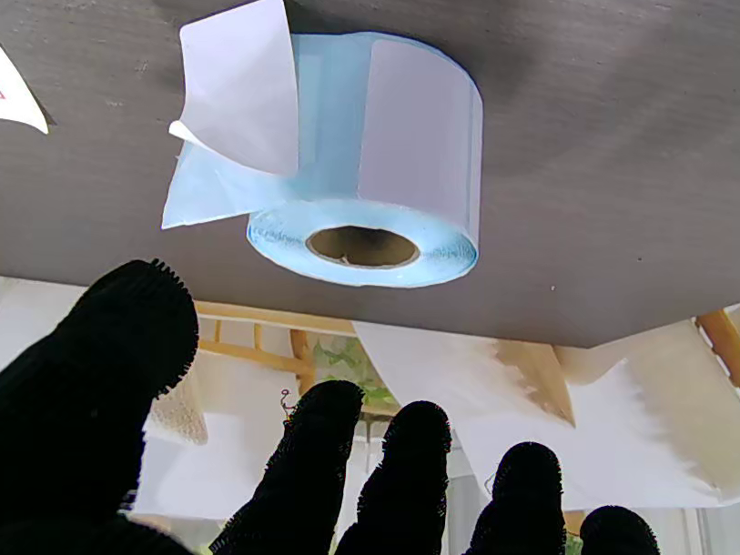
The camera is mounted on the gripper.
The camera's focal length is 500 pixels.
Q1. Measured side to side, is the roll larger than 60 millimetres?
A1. Yes.

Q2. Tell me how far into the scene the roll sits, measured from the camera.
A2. 158 millimetres.

